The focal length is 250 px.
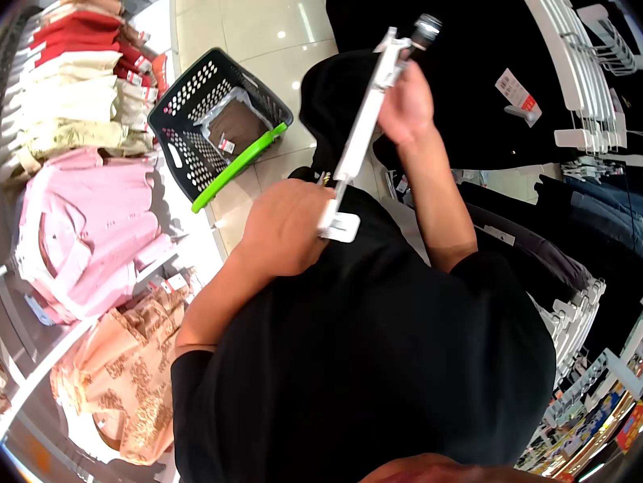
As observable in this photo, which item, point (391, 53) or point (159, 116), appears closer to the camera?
point (391, 53)

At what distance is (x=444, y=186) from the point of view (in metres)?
0.303

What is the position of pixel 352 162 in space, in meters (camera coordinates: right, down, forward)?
(0.025, -0.064, 0.192)

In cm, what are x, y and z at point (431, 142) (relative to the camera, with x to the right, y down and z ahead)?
(14.1, -12.5, 27.6)

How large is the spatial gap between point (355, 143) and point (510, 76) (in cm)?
29.8

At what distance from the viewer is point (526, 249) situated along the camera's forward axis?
0.422 meters

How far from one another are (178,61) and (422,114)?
146.6 centimetres

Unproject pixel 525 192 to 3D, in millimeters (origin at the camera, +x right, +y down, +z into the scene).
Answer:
(1516, -353, 1344)

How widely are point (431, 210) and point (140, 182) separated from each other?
0.933 metres

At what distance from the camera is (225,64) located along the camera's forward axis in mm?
739

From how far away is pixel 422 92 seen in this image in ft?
0.808

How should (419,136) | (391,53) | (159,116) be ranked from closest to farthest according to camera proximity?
(391,53) < (419,136) < (159,116)

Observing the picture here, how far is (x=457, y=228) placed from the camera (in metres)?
0.314

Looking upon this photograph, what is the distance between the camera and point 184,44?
3.105ft

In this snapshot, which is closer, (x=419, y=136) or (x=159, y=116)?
(x=419, y=136)

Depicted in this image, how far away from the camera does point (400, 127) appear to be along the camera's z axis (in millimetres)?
281

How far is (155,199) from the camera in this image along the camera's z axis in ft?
3.629

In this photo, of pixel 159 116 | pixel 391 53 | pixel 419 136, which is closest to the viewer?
pixel 391 53

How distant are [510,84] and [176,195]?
1.412 metres

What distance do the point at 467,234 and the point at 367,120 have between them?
23.2 centimetres

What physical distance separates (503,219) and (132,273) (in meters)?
1.029

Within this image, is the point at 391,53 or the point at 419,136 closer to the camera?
the point at 391,53

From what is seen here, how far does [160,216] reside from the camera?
1132 mm
